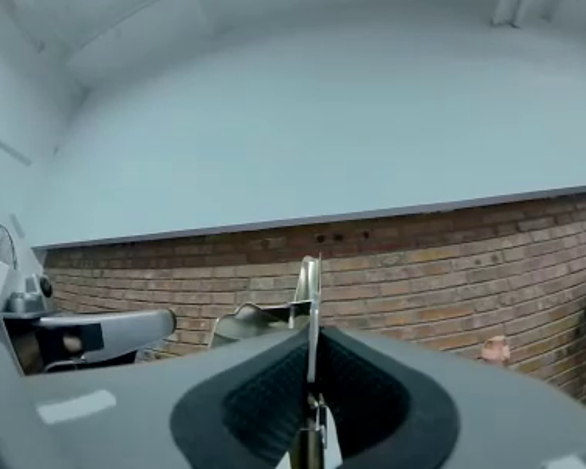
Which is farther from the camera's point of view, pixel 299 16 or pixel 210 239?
pixel 299 16

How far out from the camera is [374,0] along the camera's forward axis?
126.3 cm

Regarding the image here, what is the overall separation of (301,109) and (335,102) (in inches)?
6.83

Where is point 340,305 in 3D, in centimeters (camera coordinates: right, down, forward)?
(18.6, 29.0, 92.1)

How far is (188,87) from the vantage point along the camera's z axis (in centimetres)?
135.9

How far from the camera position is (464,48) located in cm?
95.3

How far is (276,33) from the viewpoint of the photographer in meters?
1.336

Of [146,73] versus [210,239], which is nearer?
[210,239]

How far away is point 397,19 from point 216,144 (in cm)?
150.9

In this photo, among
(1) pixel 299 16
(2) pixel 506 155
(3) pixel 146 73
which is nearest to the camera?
(2) pixel 506 155

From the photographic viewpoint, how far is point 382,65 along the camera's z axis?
1041mm

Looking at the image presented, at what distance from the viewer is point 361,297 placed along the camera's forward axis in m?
0.907

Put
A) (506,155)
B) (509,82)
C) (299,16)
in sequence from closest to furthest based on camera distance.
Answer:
(506,155)
(509,82)
(299,16)

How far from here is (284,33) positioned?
1316 mm

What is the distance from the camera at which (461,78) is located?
0.907 m

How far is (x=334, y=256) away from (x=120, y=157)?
4.832 feet

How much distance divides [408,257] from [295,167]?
0.613m

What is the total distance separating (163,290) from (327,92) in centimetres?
132.4

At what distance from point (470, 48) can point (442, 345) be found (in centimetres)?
168.9

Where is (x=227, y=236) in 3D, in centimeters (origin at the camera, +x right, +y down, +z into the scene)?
(-32.0, 1.0, 113.6)

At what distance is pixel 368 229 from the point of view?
0.973 meters

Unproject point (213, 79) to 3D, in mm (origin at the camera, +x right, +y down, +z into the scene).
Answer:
(-544, -992, 1319)

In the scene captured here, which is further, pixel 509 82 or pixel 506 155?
pixel 509 82
